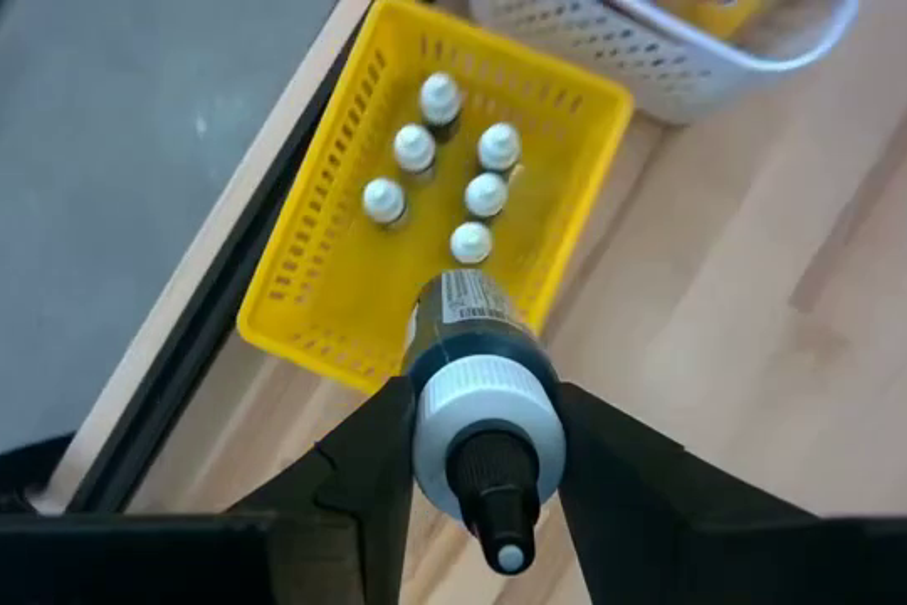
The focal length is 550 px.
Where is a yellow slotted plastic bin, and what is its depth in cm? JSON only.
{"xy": [345, 271], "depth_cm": 27.5}
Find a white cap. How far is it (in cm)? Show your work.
Location: (486, 190)
Edges: (486, 173), (486, 217)
Apparent size = 217 - 173 = 44 px
Actual size: about 1.9 cm
Distance = focal length * actual size / apparent size = 550 * 1.9 / 44 = 23.8 cm
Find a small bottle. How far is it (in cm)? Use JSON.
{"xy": [440, 98], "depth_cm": 23.4}
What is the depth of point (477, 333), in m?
0.109
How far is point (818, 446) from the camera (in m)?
0.263
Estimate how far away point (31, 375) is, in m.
1.153
